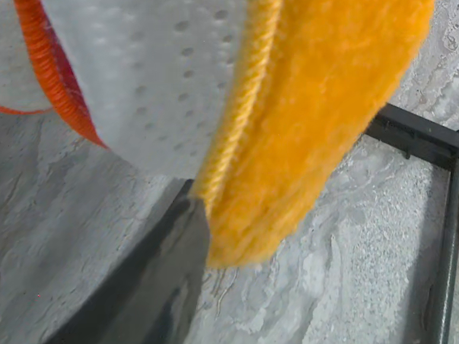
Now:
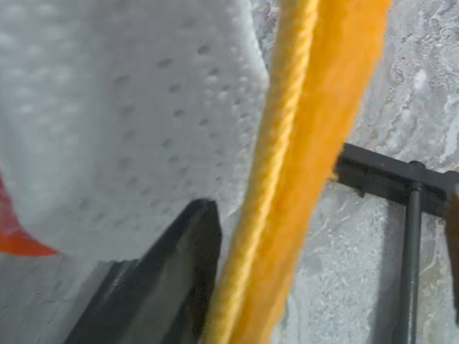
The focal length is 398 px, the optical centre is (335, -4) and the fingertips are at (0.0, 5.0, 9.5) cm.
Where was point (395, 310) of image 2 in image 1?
[434, 268]
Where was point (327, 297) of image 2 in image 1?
[369, 247]
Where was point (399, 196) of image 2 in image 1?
[444, 161]
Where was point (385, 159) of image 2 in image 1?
[432, 124]
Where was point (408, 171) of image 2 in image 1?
[455, 139]
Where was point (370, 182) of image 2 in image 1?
[415, 145]
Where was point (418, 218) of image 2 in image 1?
out of view
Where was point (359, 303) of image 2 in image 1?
[399, 256]
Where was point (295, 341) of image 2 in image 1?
[338, 282]
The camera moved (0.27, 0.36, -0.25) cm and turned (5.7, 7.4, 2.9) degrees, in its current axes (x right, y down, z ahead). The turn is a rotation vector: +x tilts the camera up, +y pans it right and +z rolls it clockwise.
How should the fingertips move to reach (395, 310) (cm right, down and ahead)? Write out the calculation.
Same point in image 1: (434, 268)
Lens distortion: small
Corrected for the turn = (434, 268) rotated by (-5.7, -7.4, -2.9) degrees = (401, 317)
Parallax in y = 317 − 310 = 7 px, too small to triangulate
Depth ≈ 27.3 cm
Right of the camera ≈ 4.1 cm
Down from the camera ≈ 20.2 cm
From the fingertips = (right, down, depth) − fingertips = (4.1, 20.2, 27.3) − (0.0, 5.0, 9.5) = (4.1, 15.2, 17.8) cm
Between the fingers? no
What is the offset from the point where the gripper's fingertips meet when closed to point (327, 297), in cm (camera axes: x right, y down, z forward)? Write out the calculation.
Same point in image 1: (369, 247)
Lens distortion: small
Corrected for the turn = (369, 247) rotated by (-5.7, -7.4, -2.9) degrees = (333, 304)
Parallax in y = 304 − 297 = 7 px, too small to triangulate
Depth ≈ 27.3 cm
Right of the camera ≈ -0.6 cm
Down from the camera ≈ 19.4 cm
From the fingertips = (right, down, depth) − fingertips = (-0.6, 19.4, 27.3) − (0.0, 5.0, 9.5) = (-0.6, 14.4, 17.8) cm
Between the fingers? no
